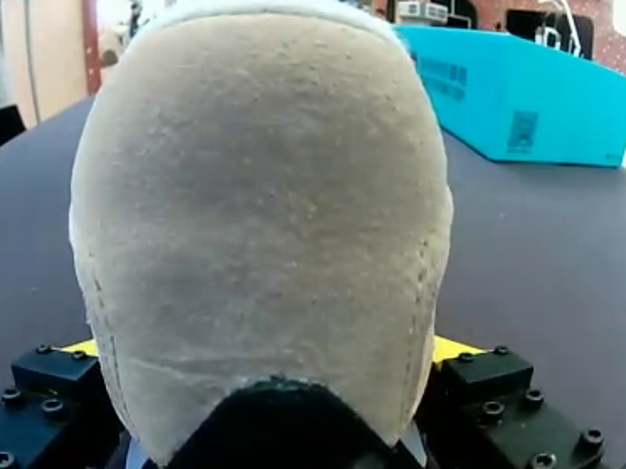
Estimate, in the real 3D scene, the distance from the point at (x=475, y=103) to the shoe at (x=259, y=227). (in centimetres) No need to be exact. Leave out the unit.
41
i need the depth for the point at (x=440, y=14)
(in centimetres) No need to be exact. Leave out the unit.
440
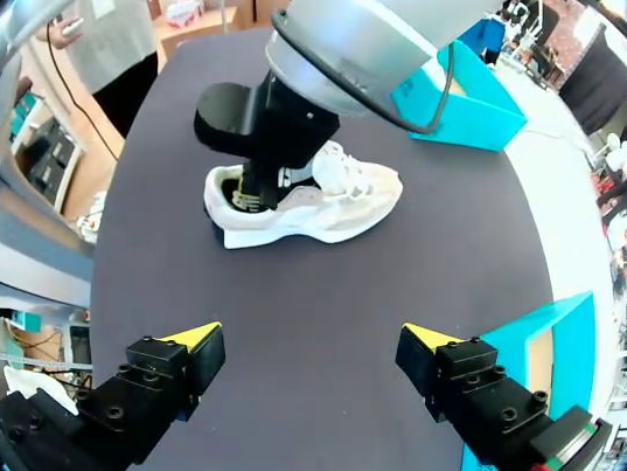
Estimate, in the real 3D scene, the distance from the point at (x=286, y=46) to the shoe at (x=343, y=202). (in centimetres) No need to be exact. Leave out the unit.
22
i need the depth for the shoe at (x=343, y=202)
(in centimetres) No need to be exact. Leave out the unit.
32
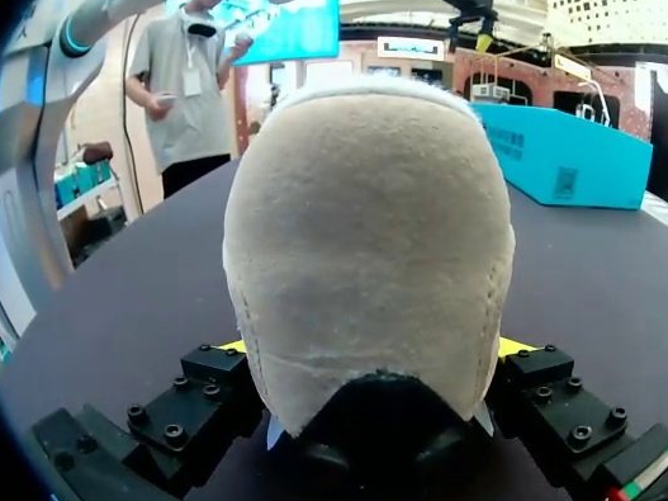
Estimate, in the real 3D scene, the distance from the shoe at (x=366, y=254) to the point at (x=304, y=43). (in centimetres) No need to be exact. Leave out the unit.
153
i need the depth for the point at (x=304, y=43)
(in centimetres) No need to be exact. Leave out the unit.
111
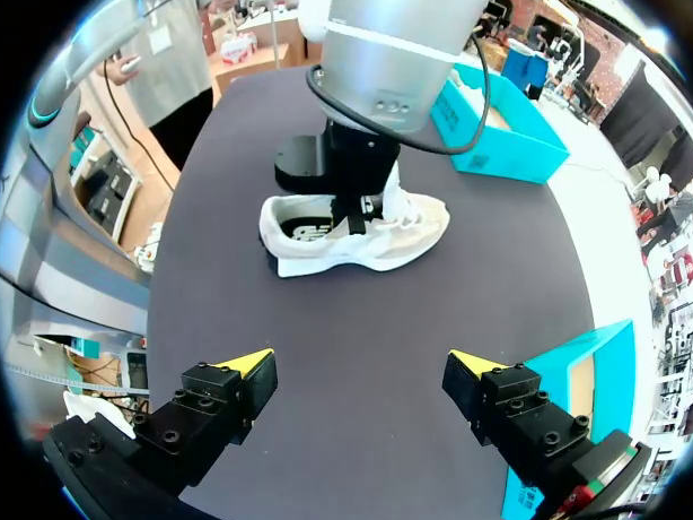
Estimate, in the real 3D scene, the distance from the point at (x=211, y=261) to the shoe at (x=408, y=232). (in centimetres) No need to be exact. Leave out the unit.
33
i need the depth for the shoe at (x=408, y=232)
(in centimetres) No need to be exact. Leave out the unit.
32
